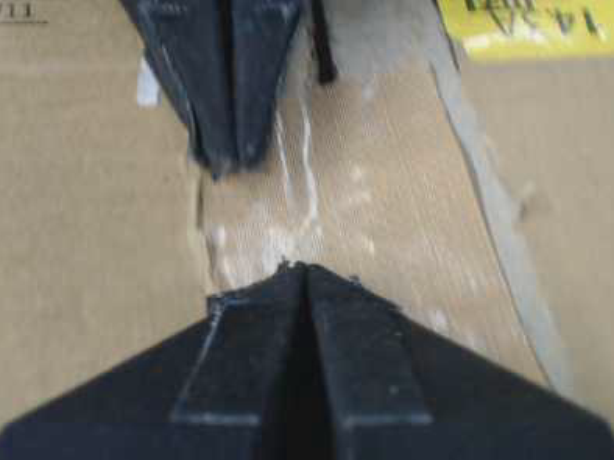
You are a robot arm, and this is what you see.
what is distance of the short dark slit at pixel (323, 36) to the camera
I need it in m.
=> 0.200 m
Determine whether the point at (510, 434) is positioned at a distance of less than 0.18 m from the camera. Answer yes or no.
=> yes
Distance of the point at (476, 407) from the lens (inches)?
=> 4.0 in
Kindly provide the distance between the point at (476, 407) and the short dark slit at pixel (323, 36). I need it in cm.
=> 11.5 cm
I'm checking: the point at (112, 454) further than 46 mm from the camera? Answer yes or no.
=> yes
